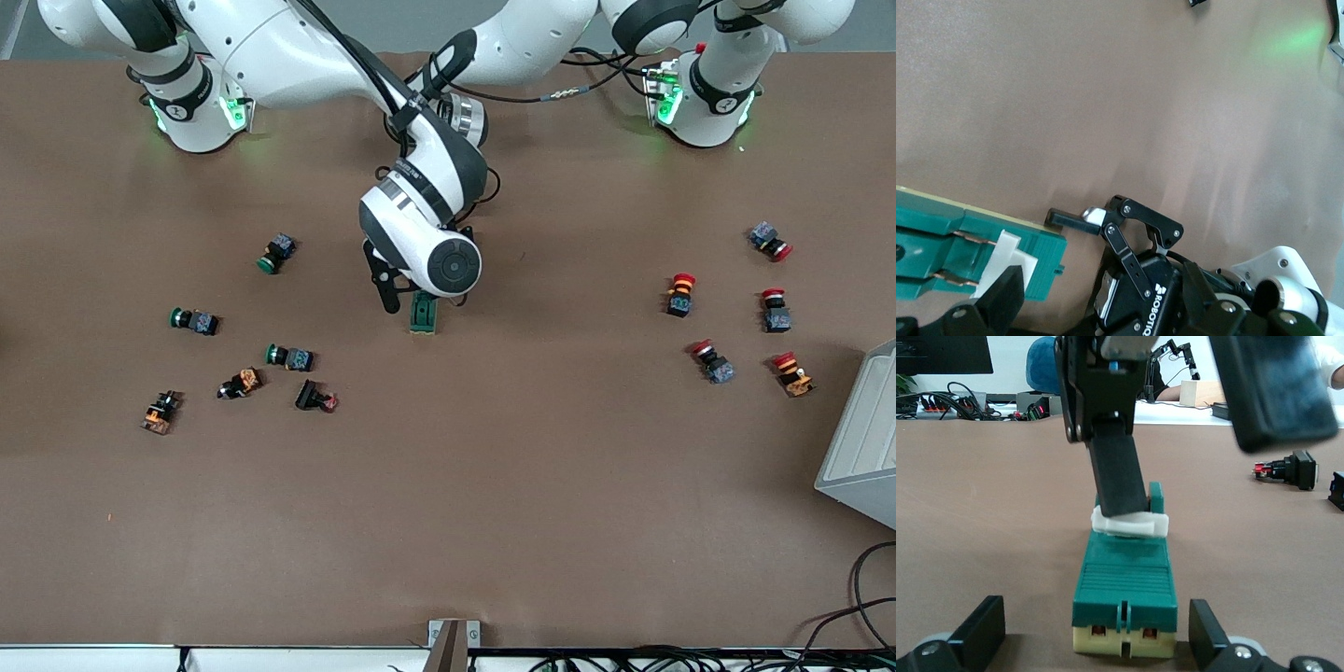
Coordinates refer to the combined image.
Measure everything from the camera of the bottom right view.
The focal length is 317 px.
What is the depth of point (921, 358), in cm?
95.5
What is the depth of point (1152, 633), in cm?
13.5
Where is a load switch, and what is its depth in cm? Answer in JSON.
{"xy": [1125, 578], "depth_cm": 14.1}
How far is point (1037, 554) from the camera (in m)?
0.210
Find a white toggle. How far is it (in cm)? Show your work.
Location: (1128, 523)
Opposite edges: (1090, 518), (1167, 528)
Apparent span = sqrt((1167 - 1090)^2 + (528 - 518)^2) = 78 px
Physical span: about 4.2 cm
Distance from the camera = focal length * physical span / apparent span = 317 * 4.2 / 78 = 17.1 cm
